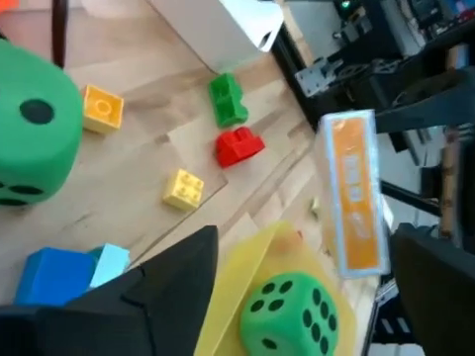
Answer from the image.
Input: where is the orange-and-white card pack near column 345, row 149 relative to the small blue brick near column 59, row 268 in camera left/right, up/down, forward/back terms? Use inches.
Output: right: 6.7 inches, up: 2.8 inches, back: 3.2 inches
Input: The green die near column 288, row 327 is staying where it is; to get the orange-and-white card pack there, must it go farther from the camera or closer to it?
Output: farther
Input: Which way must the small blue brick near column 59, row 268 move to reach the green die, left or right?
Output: right
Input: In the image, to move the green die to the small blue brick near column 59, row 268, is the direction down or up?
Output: up
